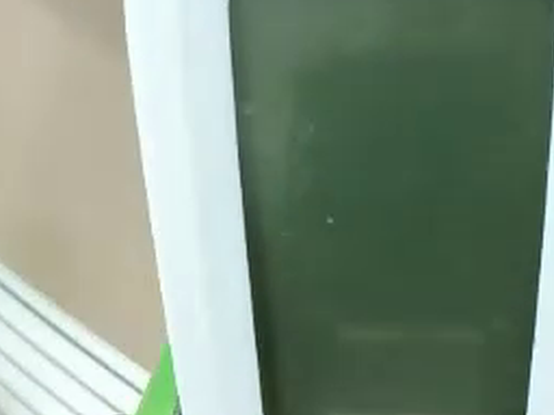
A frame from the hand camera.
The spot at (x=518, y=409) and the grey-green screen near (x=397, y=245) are 31 mm apart.
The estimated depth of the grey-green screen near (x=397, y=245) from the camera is 98 mm.
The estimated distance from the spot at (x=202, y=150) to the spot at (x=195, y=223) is 10 mm.
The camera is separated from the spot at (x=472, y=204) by 94 mm.
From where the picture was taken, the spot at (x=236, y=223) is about 100 mm away.
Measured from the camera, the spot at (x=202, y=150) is 97 mm away.
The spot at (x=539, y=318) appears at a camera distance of 98 mm.
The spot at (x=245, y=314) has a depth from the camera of 106 mm.
